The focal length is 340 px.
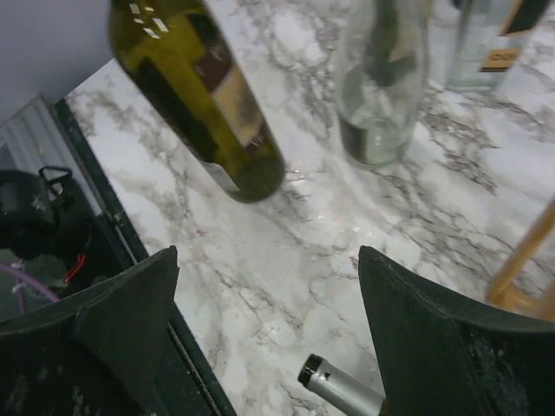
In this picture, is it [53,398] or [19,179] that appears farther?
[19,179]

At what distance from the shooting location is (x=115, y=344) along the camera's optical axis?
9.2 centimetres

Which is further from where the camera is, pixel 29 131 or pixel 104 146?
pixel 29 131

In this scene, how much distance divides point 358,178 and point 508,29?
0.203 metres

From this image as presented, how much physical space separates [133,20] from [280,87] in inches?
11.70

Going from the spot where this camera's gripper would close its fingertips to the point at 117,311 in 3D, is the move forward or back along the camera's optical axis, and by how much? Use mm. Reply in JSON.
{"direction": "back", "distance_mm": 56}

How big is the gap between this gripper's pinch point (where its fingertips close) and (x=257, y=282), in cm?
27.1

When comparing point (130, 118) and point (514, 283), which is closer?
point (514, 283)

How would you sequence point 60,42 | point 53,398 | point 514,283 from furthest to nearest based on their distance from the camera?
point 60,42
point 514,283
point 53,398

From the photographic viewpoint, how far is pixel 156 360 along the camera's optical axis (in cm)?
12.2

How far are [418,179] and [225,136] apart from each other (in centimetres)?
24.1

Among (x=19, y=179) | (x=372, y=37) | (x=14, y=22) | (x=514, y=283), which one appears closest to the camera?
(x=372, y=37)

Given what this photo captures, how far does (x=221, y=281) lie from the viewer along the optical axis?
1.382 ft

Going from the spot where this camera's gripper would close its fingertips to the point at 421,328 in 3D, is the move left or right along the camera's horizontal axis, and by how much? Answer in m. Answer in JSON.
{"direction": "right", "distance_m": 0.040}

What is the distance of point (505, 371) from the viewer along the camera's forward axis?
0.054m

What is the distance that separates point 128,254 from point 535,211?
49.7cm

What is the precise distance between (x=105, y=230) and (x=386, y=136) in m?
0.394

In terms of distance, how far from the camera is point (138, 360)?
4.18 inches

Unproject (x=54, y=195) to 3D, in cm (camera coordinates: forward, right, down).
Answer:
(51.0, -34.3, -2.3)

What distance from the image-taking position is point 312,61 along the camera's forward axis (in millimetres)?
478

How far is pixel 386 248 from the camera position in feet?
1.266

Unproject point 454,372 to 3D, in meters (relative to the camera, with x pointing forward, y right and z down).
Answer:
(0.067, 0.035, 0.032)

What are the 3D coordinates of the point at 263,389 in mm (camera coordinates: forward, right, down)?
(375, -19, 199)

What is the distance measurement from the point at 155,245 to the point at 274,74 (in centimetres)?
29.2

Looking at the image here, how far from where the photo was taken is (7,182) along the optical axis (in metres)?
0.364

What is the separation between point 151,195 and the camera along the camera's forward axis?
48.0cm

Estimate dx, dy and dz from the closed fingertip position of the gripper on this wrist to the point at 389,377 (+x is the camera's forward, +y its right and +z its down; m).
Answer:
(-0.043, 0.040, 0.033)
